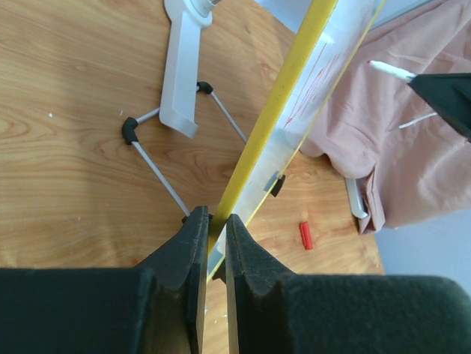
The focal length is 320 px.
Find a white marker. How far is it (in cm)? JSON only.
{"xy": [405, 76], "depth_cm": 32.7}
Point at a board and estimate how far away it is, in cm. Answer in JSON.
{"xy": [328, 24], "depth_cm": 9.5}
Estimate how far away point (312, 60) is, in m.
0.10
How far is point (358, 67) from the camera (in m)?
0.56
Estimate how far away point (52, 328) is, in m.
0.03
